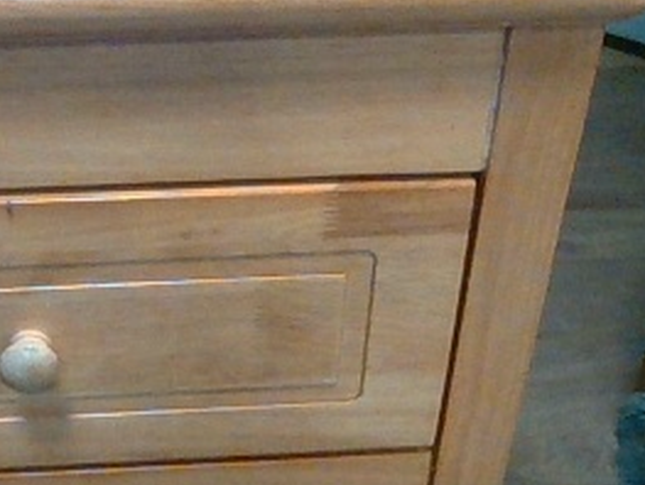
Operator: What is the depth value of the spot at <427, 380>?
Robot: 18.3 inches
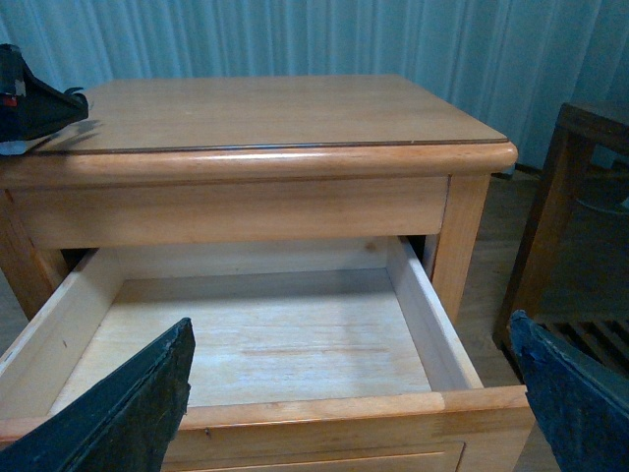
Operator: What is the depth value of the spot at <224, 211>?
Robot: 13.6 inches
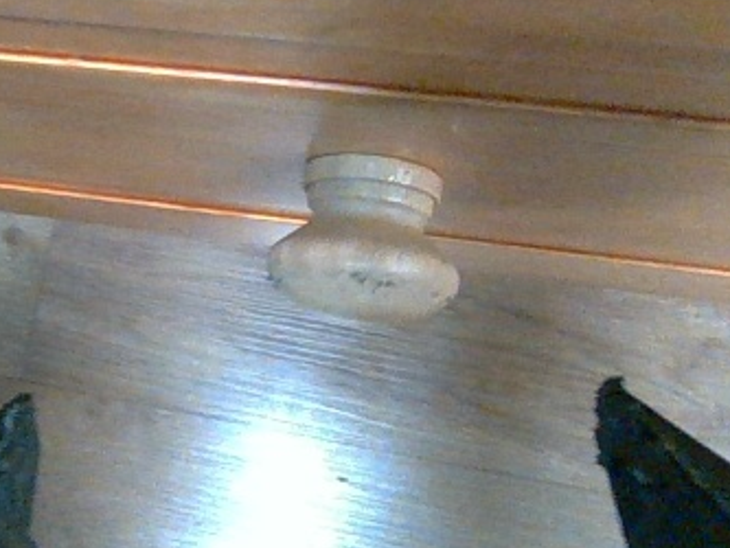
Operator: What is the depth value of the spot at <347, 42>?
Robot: 3.1 inches
